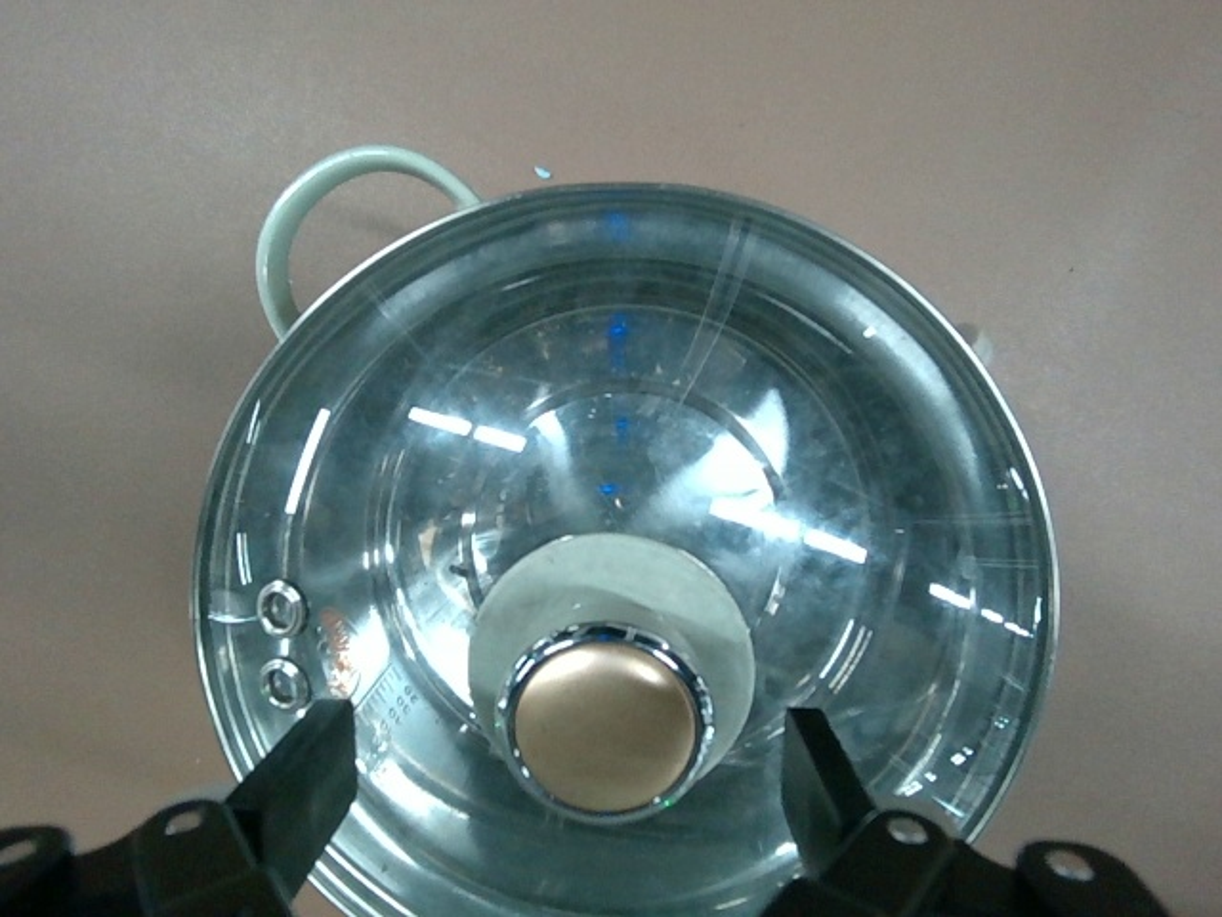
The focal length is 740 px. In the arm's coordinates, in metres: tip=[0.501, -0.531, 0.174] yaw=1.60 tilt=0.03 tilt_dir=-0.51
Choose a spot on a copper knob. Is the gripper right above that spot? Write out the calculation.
Copper knob: pixel (608, 725)
Where the gripper would land: (570, 746)
Error right in the image ≈ 0.009 m
Error up in the image ≈ 0.013 m
Image right, in the arm's axes = (cos(yaw), sin(yaw)) = (cos(1.60), sin(1.60)) = (-0.029, 1.000)
Image up, in the arm's axes = (-sin(yaw), cos(yaw)) = (-1.000, -0.029)
Move = error right × image right + error up × image up = 0.009 × (-0.029, 1.000) + 0.013 × (-1.000, -0.029) = (-0.013, 0.009) m
Target = tip + move = (0.501, -0.531) + (-0.013, 0.009) = (0.488, -0.522) m
Distance to move = √((-0.013)² + 0.009²) = 0.016 m
Lined up (within 0.02 m)? 0.016 < 0.02, so yes
